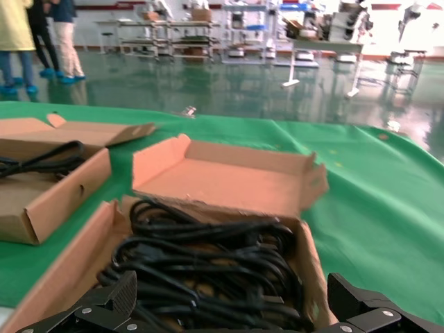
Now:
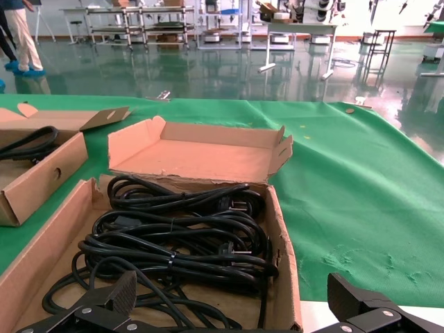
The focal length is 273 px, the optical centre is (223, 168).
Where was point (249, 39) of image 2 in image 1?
[273, 54]
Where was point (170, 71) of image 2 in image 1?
[193, 84]
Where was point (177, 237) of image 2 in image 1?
[201, 273]
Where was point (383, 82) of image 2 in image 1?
[411, 103]
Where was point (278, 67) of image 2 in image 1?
[301, 84]
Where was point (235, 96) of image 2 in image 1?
[256, 111]
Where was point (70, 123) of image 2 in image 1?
[96, 138]
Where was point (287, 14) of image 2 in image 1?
[313, 31]
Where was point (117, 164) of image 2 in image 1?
[141, 184]
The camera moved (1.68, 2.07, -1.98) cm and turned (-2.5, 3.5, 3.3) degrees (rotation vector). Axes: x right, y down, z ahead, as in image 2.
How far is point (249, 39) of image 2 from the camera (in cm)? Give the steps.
Same point in image 1: (273, 54)
Lens distortion: small
Without the rotation = (273, 54) rotated by (2.5, -3.5, -3.3) degrees = (250, 39)
Parallax in x = 250 - 249 = 1 px, too small to triangulate
Depth ≈ 457.7 cm
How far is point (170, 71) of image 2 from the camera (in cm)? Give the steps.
Same point in image 1: (193, 84)
Lens distortion: small
Without the rotation = (193, 84) rotated by (2.5, -3.5, -3.3) degrees = (170, 72)
Parallax in y = 72 - 71 = 1 px, too small to triangulate
Depth ≈ 369.1 cm
